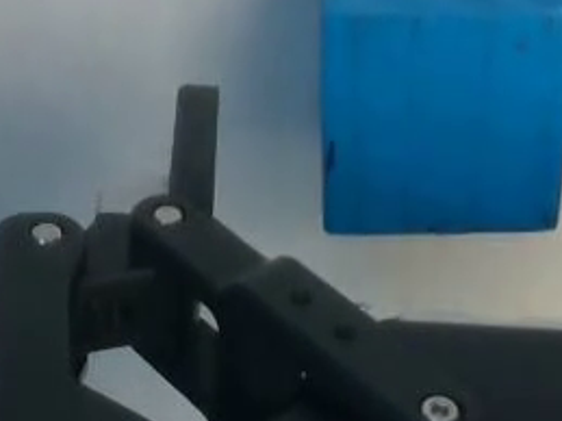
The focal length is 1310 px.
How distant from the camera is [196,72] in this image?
1.025 ft

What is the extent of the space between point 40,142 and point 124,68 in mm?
29

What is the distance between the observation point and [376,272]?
34.0cm

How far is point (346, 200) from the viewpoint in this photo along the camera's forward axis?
274mm

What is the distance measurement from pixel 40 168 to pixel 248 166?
0.051 metres

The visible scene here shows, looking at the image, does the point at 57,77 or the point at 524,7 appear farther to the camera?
the point at 57,77

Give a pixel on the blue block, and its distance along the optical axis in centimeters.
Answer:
[448, 79], 25.9 centimeters

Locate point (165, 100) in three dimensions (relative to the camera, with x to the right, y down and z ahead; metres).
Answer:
(-0.027, -0.026, 0.316)

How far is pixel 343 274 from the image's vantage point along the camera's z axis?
339 mm

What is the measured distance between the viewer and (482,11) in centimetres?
25.4

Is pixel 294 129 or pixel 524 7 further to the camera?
pixel 294 129

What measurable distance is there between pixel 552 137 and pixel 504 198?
1.6 centimetres

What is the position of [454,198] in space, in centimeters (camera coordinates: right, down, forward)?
(3.6, -0.2, 27.3)

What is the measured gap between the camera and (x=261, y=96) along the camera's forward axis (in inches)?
12.43

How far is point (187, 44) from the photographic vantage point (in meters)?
0.309

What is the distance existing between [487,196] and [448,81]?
0.028m

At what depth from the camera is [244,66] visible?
0.312 meters
